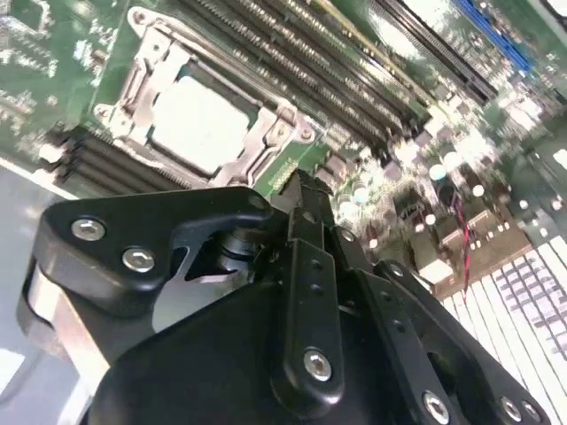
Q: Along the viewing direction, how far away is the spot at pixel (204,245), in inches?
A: about 4in
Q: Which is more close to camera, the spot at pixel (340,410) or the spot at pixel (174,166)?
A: the spot at pixel (340,410)
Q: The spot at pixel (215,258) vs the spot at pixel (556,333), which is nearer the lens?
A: the spot at pixel (215,258)
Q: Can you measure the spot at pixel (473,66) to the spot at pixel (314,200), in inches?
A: about 4in
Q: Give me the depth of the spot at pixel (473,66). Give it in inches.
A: about 6in
